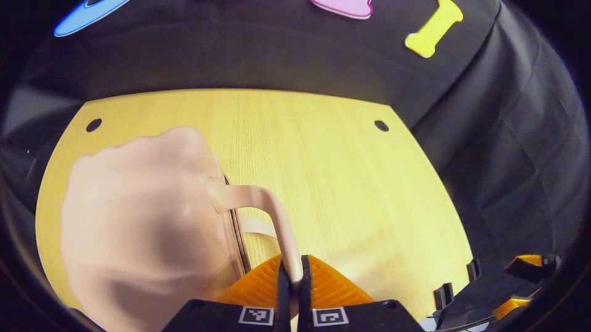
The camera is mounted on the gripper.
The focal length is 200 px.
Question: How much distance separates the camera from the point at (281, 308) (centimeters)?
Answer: 6.8 cm

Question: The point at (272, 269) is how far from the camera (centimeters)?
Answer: 11.0 cm

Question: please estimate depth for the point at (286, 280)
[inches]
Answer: 3.8 in

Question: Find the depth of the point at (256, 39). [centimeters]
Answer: 32.2 cm

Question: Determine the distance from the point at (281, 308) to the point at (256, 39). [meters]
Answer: 0.452 m

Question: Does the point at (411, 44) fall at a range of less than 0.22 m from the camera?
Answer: no

